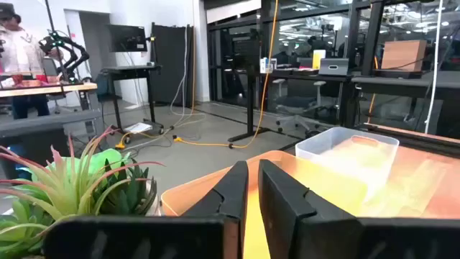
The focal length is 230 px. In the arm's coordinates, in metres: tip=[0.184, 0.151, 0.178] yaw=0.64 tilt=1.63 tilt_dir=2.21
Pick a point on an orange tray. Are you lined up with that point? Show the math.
Orange tray: pixel (338, 188)
Where the gripper would land if lowered vertically: below the image
Gap right in the image: about 0.159 m
Gap up in the image: about 0.227 m
Image right, in the arm's axes = (cos(yaw), sin(yaw)) = (cos(0.64), sin(0.64)) = (0.802, 0.597)
Image up, in the arm's axes = (-sin(yaw), cos(yaw)) = (-0.597, 0.802)
Move = gap right * image right + gap up * image up = 0.159 * (0.802, 0.597) + 0.227 * (-0.597, 0.802) = (-0.008, 0.277) m
Goal = tip + move = (0.184, 0.151) + (-0.008, 0.277) = (0.176, 0.428) m
Distance to move = sqrt((-0.008)^2 + 0.277^2) = 0.277 m
Lined up (within 0.02 m)? 0.277 >= 0.02, so no
